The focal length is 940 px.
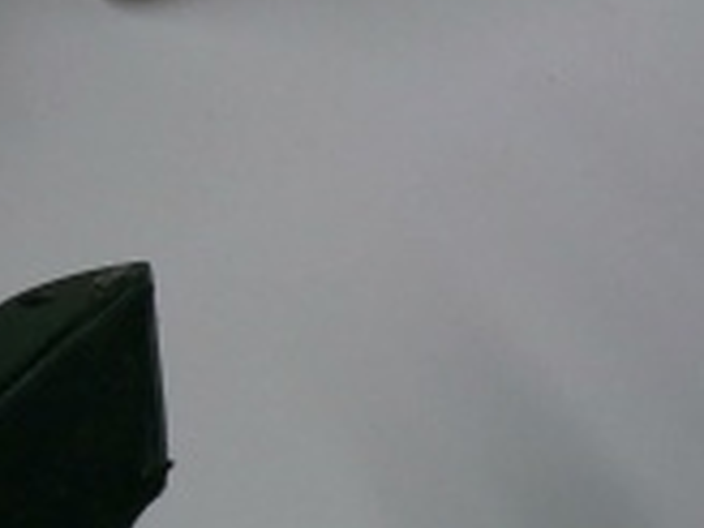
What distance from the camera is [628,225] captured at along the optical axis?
8.84 inches

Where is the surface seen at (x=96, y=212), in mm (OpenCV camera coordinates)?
(-71, -15, 283)

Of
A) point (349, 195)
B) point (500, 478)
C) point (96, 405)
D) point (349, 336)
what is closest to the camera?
point (96, 405)

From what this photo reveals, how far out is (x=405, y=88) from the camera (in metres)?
0.278

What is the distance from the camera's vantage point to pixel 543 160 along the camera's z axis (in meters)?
0.245

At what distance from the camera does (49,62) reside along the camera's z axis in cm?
33.5

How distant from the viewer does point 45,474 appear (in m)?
0.076

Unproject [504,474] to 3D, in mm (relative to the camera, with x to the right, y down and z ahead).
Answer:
(32, 44, 196)

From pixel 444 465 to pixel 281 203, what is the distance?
0.308 feet

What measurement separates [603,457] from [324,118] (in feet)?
0.446

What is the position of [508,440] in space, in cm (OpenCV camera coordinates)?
(3.4, 3.8, 20.1)

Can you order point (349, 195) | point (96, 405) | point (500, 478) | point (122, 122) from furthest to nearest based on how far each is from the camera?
point (122, 122) → point (349, 195) → point (500, 478) → point (96, 405)

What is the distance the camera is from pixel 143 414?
0.292 feet

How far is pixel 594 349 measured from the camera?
0.207 meters

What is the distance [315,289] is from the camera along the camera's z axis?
0.794ft

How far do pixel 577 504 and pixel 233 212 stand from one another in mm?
128

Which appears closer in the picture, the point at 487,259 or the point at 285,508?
the point at 285,508

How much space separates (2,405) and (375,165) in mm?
196

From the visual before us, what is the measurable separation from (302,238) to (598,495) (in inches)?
4.20

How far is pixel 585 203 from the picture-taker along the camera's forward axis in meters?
0.232

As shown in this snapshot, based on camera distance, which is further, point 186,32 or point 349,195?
point 186,32

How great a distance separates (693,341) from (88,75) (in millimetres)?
218
